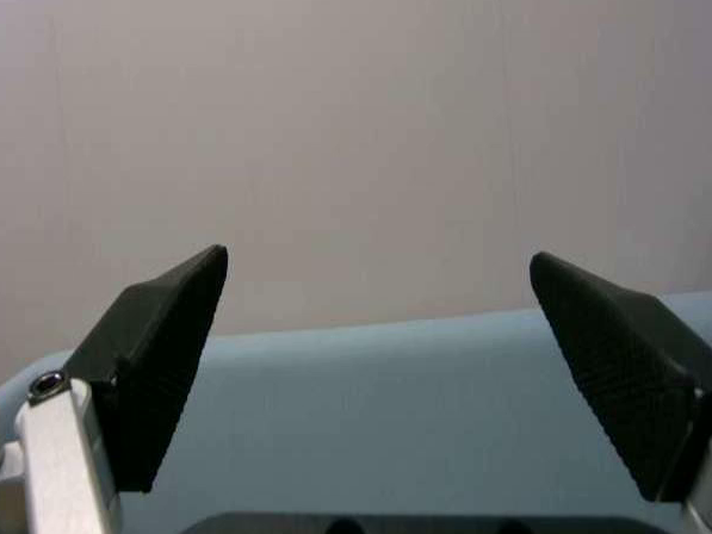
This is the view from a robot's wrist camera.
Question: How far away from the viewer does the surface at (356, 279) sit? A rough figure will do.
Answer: Roughly 0.55 metres.

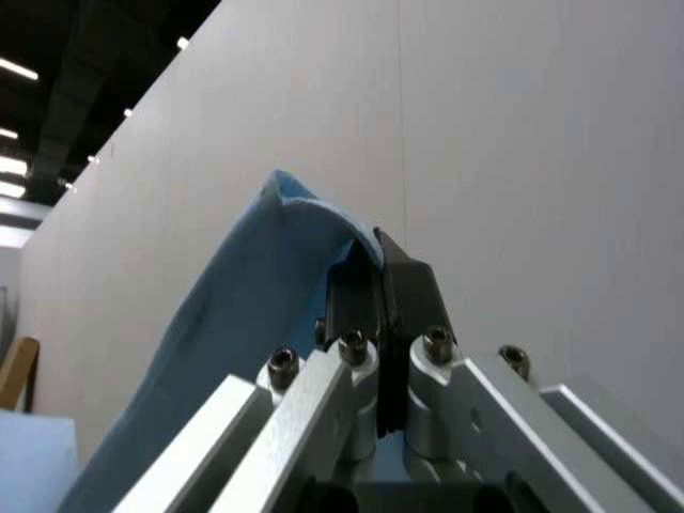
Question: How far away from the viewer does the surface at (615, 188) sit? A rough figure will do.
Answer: Roughly 0.46 metres.

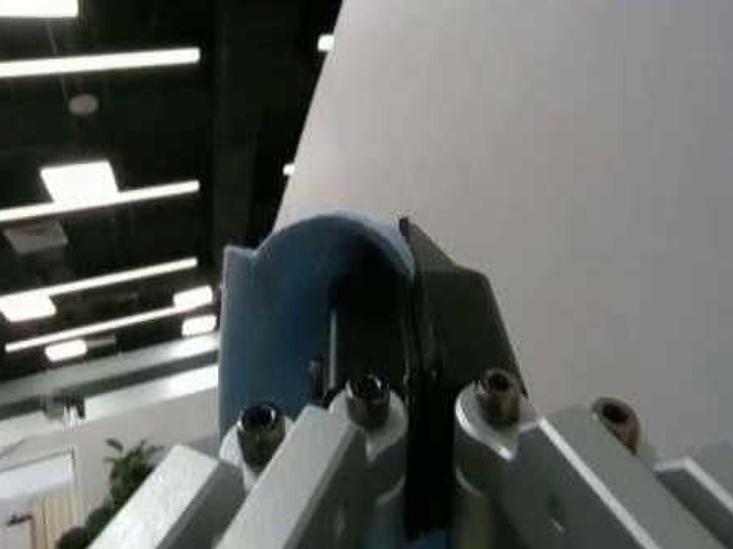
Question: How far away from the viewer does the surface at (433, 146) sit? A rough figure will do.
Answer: Roughly 1.20 metres.

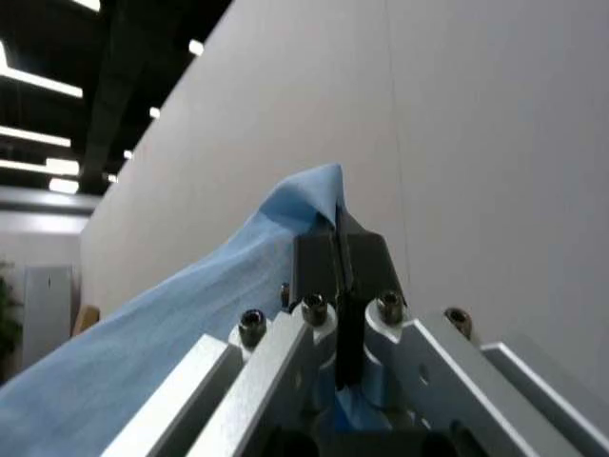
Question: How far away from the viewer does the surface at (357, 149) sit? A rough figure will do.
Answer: Roughly 0.75 metres.

